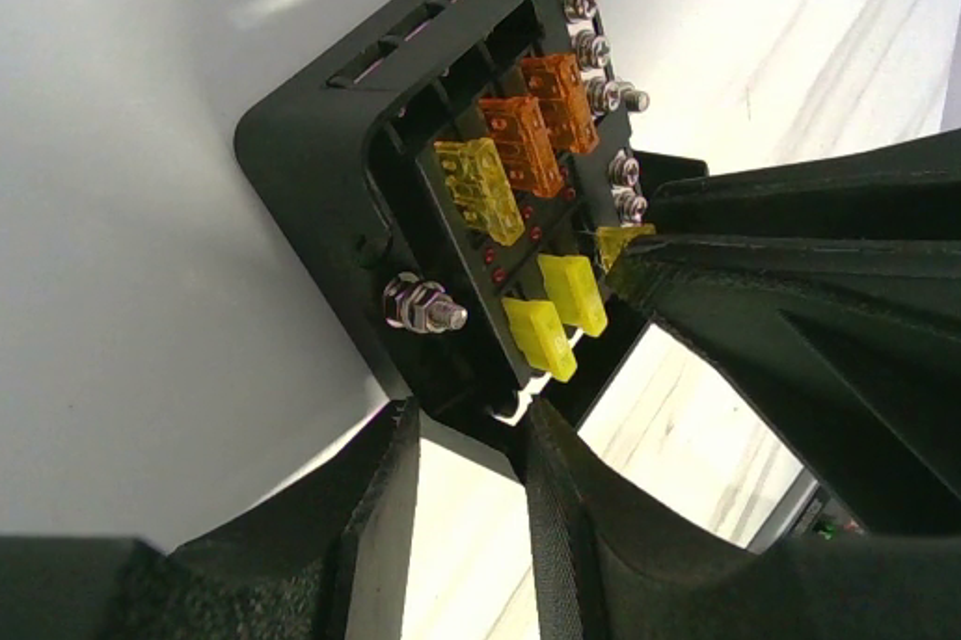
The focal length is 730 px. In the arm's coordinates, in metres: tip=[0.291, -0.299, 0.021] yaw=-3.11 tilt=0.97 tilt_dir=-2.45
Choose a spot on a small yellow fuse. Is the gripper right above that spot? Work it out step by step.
Small yellow fuse: at (473, 168)
Going straight down, the gripper lands at: (441, 407)
Error right in the picture ~ -0.004 m
Error up in the picture ~ 0.050 m
Picture right, in the arm's axes = (cos(yaw), sin(yaw)) = (cos(-3.11), sin(-3.11)) = (-1.000, -0.032)
Picture up, in the arm's axes = (-sin(yaw), cos(yaw)) = (0.032, -1.000)
Move = error right * picture right + error up * picture up = -0.004 * (-1.000, -0.032) + 0.050 * (0.032, -1.000) = (0.006, -0.050) m
Goal = tip + move = (0.291, -0.299) + (0.006, -0.050) = (0.297, -0.349) m
Length of the move = sqrt(0.006**2 + (-0.050)**2) = 0.050 m
Lined up (within 0.02 m)? 0.050 >= 0.02, so no
